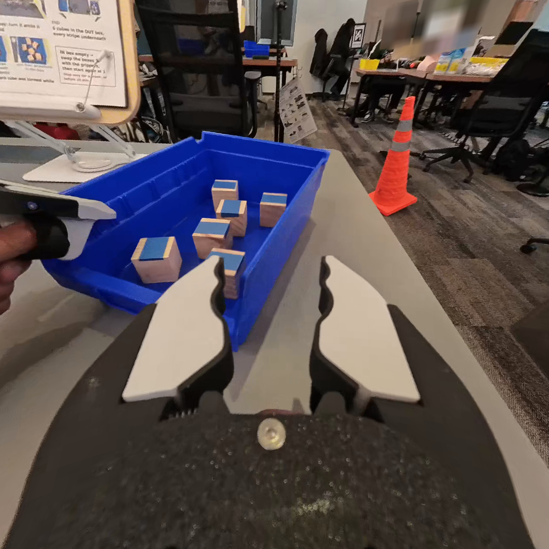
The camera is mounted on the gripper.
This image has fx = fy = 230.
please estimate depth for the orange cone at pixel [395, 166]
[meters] 1.603
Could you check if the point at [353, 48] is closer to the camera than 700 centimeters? yep
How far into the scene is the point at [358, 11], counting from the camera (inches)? 181.1
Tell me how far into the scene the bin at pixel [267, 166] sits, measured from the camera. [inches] 14.5
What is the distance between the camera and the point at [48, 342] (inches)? 8.6
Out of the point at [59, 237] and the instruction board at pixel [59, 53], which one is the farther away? instruction board at pixel [59, 53]
